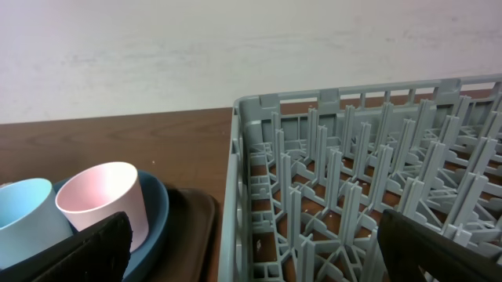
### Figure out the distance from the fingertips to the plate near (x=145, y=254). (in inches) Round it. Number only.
7

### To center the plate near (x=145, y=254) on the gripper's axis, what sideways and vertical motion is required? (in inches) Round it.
left by 4, then down by 5

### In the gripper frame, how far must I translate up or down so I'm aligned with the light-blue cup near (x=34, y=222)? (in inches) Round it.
down by 4

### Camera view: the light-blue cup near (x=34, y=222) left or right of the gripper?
left

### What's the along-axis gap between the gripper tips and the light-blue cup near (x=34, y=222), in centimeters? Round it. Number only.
10

